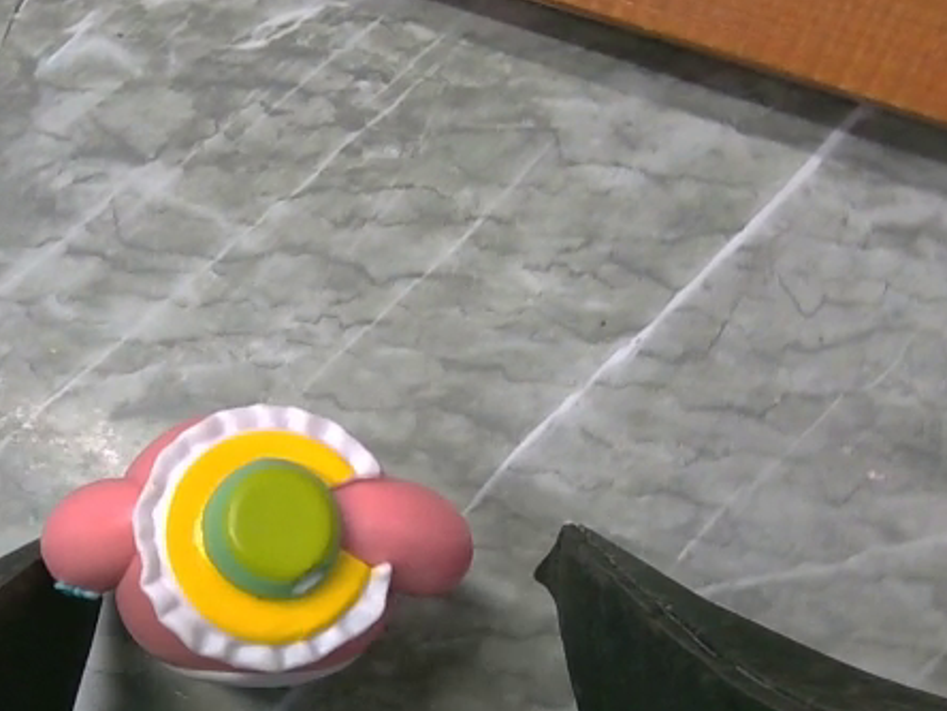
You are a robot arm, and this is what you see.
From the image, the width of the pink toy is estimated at 1.5 in.
